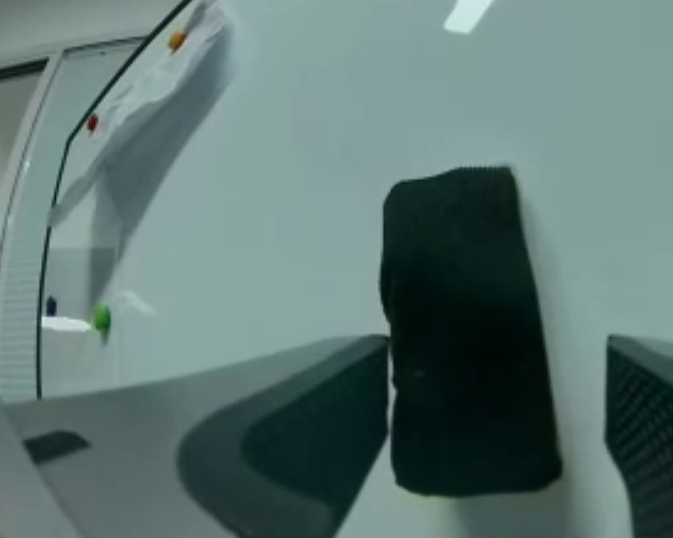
estimated depth of the surface at (652, 40):
94 millimeters.
viewer distance to the surface at (268, 251):
227 millimeters.
the surface at (303, 185) camera distance:
217 millimeters.
depth difference (the surface at (335, 163) farther than the surface at (669, 153)):
110 millimeters.
the surface at (455, 138) or the surface at (332, 310) in front:
The surface at (455, 138).
real distance the surface at (455, 138) to the surface at (652, 40):
101 millimeters.
